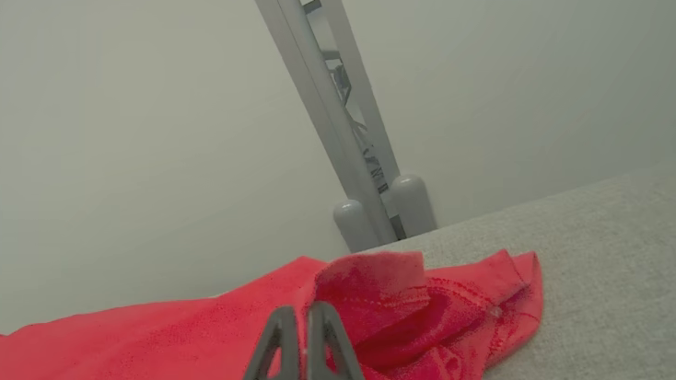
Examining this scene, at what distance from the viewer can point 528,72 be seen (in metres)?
0.477

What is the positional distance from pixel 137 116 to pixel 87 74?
64 mm

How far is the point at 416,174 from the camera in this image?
1.774ft

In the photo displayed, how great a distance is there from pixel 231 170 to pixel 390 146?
0.184m

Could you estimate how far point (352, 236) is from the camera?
577 millimetres

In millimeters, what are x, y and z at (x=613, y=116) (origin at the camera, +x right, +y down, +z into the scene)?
(271, -70, 492)

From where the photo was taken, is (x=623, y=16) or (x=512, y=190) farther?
(x=512, y=190)

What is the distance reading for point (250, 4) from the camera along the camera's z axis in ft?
1.474

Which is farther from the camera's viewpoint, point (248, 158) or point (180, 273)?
point (180, 273)

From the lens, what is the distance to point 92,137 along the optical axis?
0.527 meters

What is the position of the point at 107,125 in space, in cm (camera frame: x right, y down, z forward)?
(-26.3, -7.4, 51.8)

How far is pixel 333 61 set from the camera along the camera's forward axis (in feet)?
1.552

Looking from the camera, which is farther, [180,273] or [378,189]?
[180,273]

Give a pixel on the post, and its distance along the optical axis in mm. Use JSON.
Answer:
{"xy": [315, 77], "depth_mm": 480}

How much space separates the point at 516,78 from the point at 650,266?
0.310 meters

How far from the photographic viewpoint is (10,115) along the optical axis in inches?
20.39

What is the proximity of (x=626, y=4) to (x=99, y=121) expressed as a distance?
526 mm

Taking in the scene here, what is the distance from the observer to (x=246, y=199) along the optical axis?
55.8 centimetres
